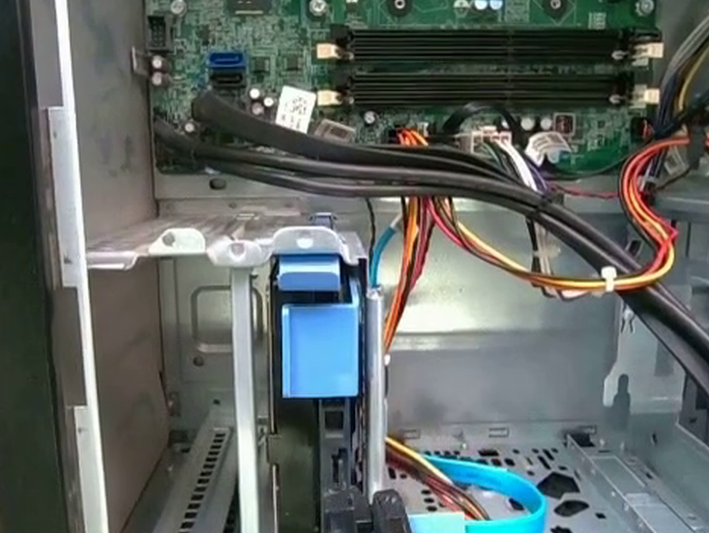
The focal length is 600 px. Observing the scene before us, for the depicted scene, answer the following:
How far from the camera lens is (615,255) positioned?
234 millimetres

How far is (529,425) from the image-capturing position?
1.127 ft

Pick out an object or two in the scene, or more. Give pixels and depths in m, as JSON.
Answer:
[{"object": "disk", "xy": [318, 336], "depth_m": 0.165}]

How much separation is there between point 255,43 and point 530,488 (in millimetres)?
223

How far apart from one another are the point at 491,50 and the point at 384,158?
98 mm

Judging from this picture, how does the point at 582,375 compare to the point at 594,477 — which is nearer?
the point at 594,477

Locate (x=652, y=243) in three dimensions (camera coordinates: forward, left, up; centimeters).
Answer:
(25.2, -12.3, 1.0)

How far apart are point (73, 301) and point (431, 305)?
8.35 inches

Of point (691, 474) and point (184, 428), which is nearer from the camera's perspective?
point (691, 474)

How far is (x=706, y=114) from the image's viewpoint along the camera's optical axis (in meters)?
0.303

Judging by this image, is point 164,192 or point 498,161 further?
point 164,192

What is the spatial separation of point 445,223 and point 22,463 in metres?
0.167

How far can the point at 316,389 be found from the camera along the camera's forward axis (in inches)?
6.61

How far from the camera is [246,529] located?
0.179m

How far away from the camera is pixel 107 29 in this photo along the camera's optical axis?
9.15 inches

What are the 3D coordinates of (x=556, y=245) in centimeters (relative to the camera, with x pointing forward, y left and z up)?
(25.7, -8.5, 0.9)

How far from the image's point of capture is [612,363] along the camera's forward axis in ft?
0.925

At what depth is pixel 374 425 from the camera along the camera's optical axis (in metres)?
0.181
